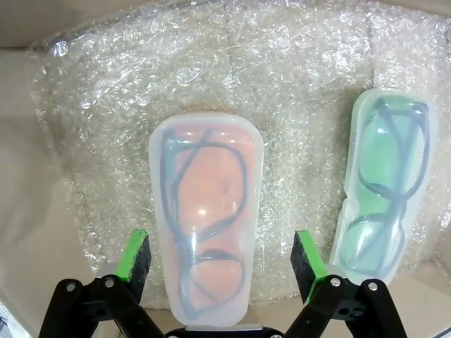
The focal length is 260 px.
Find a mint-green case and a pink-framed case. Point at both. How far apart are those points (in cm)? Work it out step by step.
Mint-green case: at (384, 190), depth ≈ 14.6 cm
Pink-framed case: at (206, 232), depth ≈ 16.5 cm
Offset in the image plane ≈ 12.1 cm
Depth offset = 16.5 - 14.6 = 1.9 cm
Total distance = sqrt(offset in the image plane^2 + depth offset^2) = sqrt(12.1^2 + 1.9^2) = 12.2 cm
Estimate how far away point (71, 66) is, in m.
0.130
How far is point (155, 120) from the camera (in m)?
0.148
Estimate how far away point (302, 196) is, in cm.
17.0
